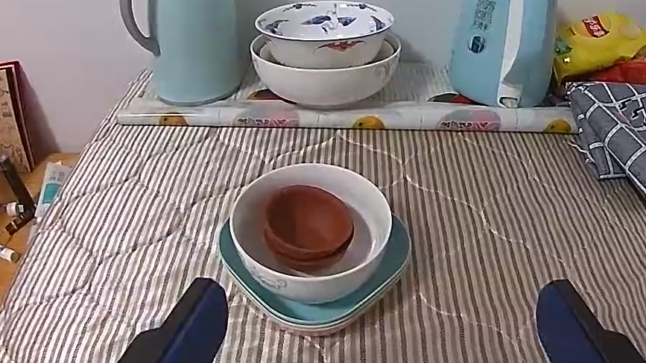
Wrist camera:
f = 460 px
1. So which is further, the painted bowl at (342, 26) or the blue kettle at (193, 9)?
the painted bowl
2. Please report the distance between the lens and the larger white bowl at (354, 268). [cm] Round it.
34 cm
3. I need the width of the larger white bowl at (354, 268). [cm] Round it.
12 cm
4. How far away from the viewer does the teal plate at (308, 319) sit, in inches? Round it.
12 in
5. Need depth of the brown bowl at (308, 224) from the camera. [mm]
362 mm
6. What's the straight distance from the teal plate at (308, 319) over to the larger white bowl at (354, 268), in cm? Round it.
5 cm
